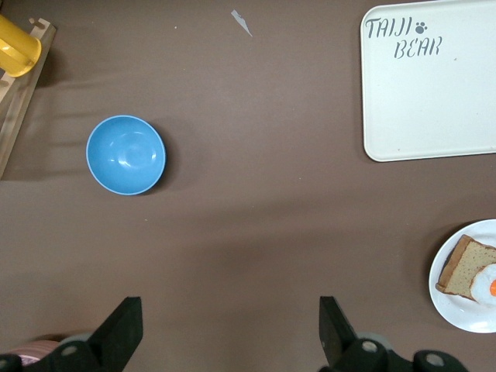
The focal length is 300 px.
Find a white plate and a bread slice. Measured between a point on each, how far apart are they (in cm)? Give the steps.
White plate: at (473, 317), depth ≈ 57.0 cm
Bread slice: at (470, 255), depth ≈ 53.5 cm
Gap across the image ≈ 12.9 cm
Depth gap = 57.0 - 53.5 = 3.5 cm
Straight-line distance = √(gap across the image² + depth gap²) = √(12.9² + 3.5²) = 13.4 cm
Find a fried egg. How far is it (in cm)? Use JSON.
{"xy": [483, 288], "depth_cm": 55.2}
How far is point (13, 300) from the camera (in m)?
0.602
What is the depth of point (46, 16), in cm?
52.6
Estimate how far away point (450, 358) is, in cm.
9.4
